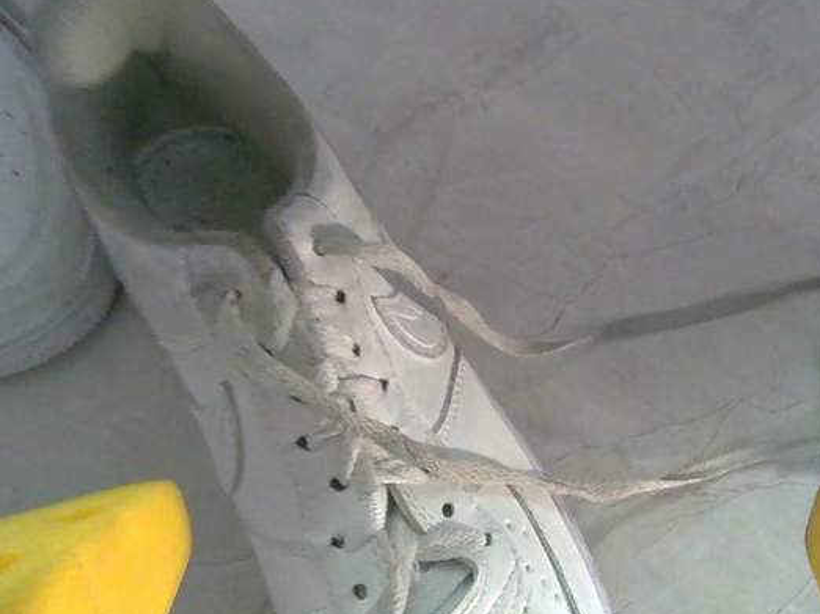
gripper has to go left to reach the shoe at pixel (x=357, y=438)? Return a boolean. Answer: true
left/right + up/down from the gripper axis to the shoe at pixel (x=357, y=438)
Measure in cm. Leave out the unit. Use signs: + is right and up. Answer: [-3.4, -2.8]
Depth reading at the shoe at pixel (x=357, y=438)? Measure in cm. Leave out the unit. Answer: 15.0
